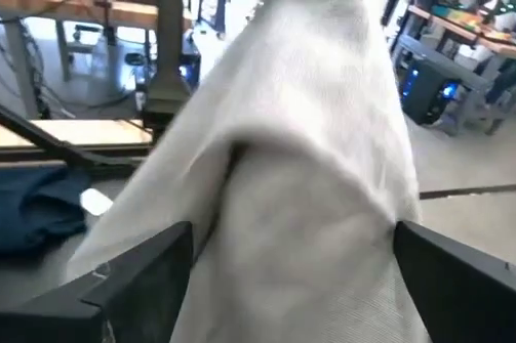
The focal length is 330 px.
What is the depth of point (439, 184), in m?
2.53
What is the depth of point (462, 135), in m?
3.36
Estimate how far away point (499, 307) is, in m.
0.07
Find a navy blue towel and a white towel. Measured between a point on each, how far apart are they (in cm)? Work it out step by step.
Navy blue towel: at (12, 210), depth ≈ 42.4 cm
White towel: at (279, 163), depth ≈ 10.5 cm
Gap across the image ≈ 33.7 cm
Depth gap = 42.4 - 10.5 = 31.9 cm
Distance = sqrt(gap across the image^2 + depth gap^2) = sqrt(33.7^2 + 31.9^2) = 46.4 cm
